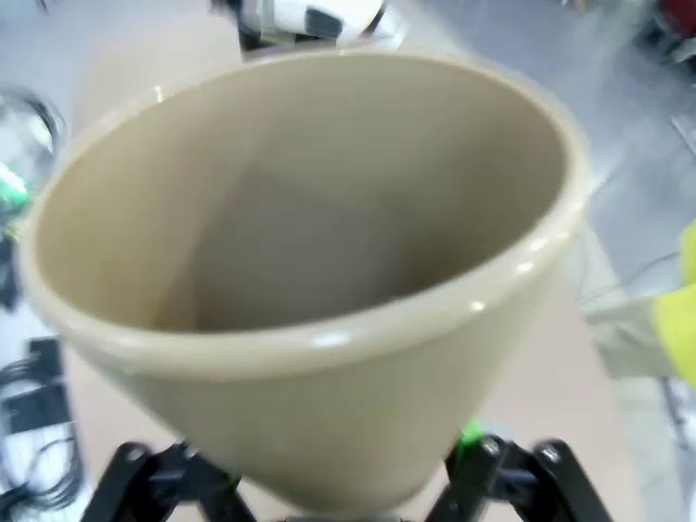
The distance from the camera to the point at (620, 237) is 1521 mm.
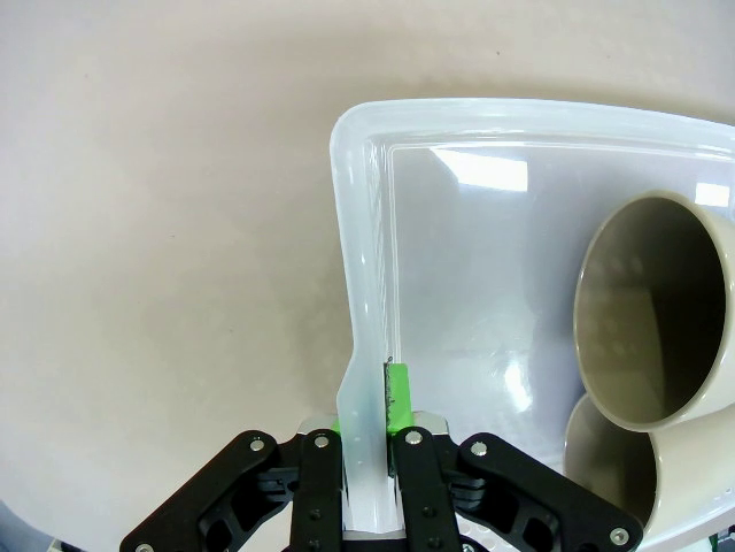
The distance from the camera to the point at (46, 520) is 301 mm.
